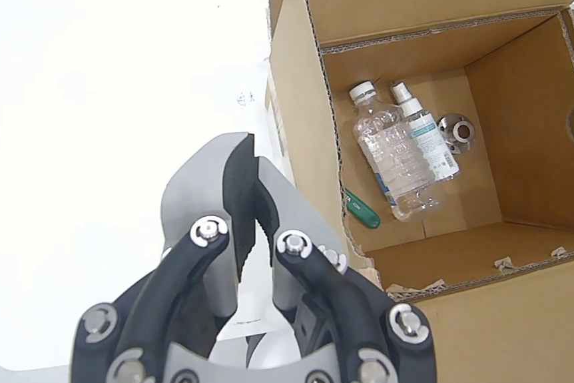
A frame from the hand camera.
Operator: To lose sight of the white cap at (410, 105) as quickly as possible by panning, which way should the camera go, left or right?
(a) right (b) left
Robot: (b) left
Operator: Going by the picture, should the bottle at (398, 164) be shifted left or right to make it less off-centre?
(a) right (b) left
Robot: (b) left
